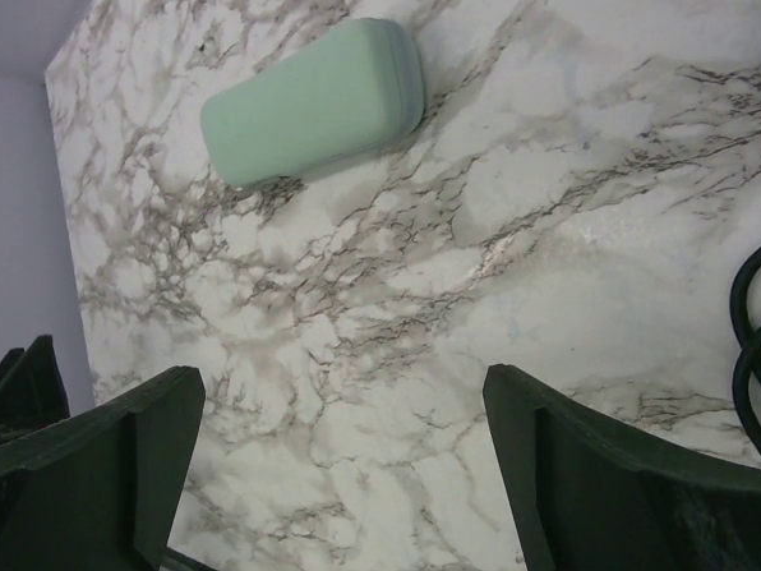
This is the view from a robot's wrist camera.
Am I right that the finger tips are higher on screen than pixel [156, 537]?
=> Yes.
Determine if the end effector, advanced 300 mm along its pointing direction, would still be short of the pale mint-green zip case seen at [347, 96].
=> No.
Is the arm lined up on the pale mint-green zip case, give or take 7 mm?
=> No.
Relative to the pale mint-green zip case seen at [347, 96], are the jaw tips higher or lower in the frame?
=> Lower.
